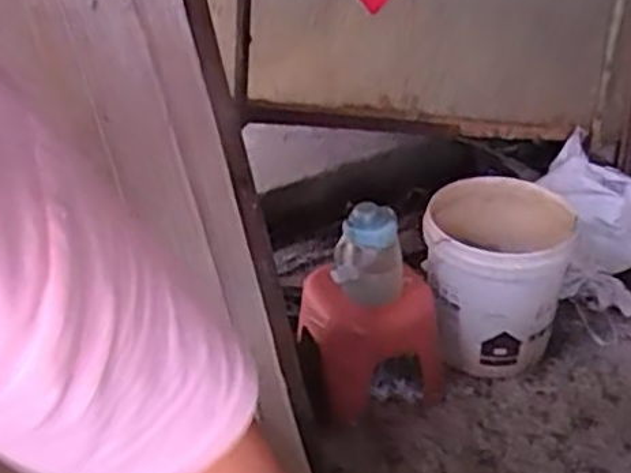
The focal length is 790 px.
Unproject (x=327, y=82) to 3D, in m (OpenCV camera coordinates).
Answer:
(0.023, -0.287, 1.480)

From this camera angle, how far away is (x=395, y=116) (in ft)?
5.705

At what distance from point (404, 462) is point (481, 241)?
0.479 m

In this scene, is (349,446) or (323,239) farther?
(323,239)

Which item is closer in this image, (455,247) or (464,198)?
(455,247)

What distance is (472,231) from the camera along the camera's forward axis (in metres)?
1.740

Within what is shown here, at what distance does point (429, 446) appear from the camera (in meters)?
1.573

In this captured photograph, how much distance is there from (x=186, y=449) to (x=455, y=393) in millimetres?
1438

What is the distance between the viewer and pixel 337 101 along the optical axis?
5.073 feet

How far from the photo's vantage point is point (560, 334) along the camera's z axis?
6.012 ft

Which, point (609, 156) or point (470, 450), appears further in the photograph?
point (609, 156)

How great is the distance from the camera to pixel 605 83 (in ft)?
6.638

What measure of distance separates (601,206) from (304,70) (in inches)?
36.50

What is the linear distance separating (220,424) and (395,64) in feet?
4.181

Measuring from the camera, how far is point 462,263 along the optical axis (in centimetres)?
159.7

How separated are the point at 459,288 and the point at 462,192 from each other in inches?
9.70

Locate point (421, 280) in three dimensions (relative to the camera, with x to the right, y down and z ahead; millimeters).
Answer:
(224, 92, 1686)

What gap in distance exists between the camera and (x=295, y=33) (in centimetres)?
143.7

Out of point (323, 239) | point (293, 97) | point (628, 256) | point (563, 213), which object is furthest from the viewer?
point (323, 239)

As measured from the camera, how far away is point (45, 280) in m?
0.199

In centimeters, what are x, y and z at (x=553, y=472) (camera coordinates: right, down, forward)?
(45.0, 44.5, 152.1)

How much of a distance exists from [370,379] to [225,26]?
0.817m

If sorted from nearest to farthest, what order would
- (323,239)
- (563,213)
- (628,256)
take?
(563,213)
(628,256)
(323,239)
